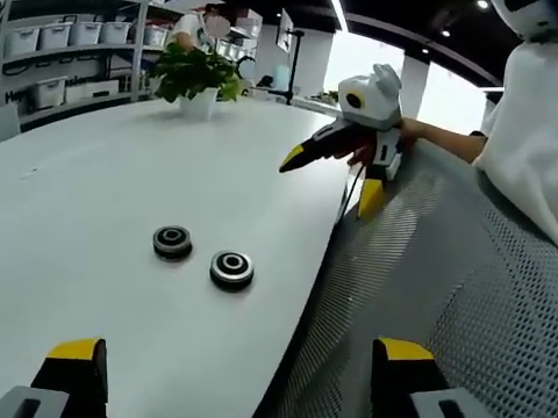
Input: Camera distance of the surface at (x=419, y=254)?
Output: ~199 mm
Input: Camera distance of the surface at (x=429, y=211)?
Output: ~226 mm
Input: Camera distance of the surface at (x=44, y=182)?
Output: ~302 mm
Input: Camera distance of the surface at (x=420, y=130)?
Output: ~316 mm
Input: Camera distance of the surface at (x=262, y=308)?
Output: ~217 mm
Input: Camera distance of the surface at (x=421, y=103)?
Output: ~4651 mm
